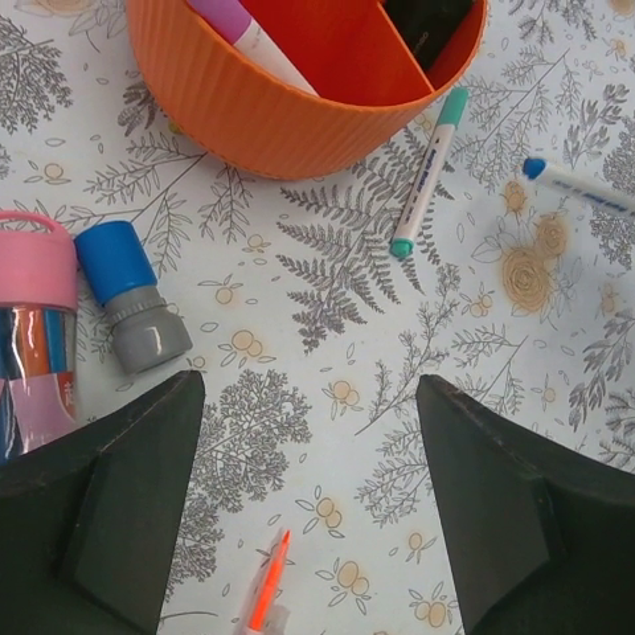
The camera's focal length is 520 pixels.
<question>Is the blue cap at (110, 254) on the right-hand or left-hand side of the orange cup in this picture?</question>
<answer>left</answer>
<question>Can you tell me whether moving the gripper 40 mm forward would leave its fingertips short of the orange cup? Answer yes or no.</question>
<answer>yes</answer>
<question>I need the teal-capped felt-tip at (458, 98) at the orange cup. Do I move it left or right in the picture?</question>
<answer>left</answer>
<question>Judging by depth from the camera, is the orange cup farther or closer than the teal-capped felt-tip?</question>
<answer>closer</answer>
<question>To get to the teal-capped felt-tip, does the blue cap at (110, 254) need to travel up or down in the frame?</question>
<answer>up</answer>
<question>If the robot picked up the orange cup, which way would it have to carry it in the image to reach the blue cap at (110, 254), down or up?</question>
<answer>down</answer>
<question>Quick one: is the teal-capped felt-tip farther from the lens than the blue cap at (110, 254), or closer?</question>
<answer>farther</answer>
